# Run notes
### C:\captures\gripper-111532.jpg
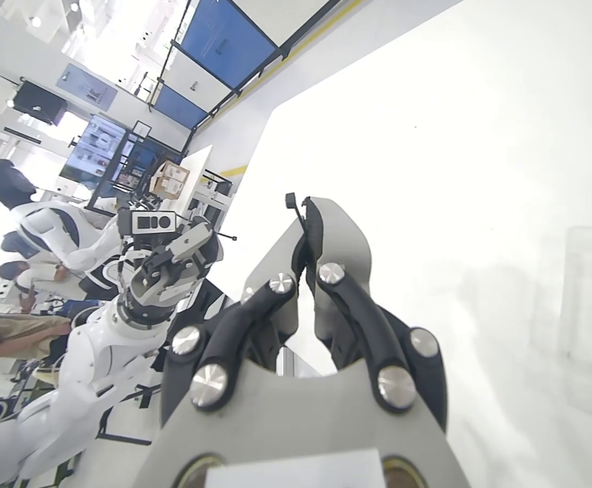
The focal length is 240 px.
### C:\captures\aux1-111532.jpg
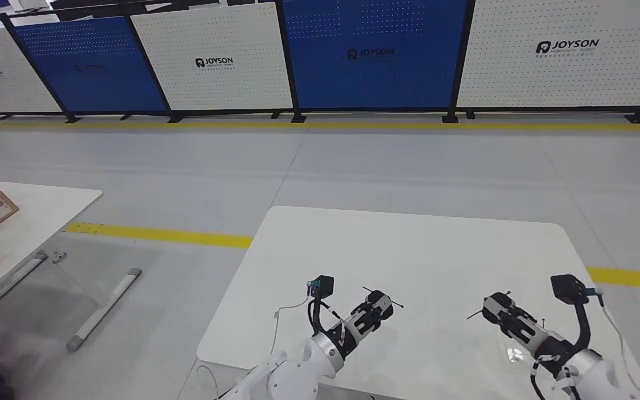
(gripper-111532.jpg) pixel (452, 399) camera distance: 0.2m
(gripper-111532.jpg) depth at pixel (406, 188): 0.3m
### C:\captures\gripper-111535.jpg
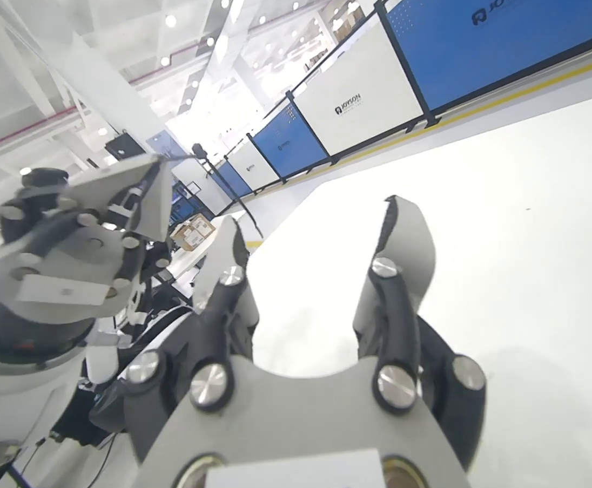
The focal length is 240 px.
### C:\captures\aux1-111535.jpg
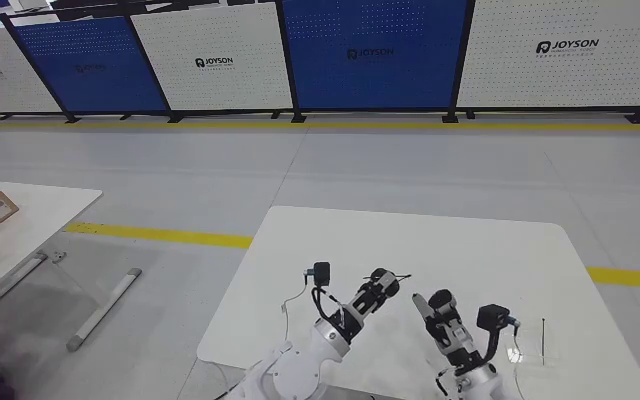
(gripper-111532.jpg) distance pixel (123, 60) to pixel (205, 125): 1.5m
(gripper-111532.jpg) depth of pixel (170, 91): 3.7m
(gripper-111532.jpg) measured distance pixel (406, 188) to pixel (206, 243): 0.3m
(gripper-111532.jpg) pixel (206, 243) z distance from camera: 0.3m
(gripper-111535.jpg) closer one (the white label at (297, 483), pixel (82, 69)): The white label at (297, 483)
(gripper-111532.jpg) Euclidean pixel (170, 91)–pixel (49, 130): 1.7m
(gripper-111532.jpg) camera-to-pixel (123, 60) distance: 3.9m
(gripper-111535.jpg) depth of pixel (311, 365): 0.3m
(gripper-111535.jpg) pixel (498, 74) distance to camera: 1.5m
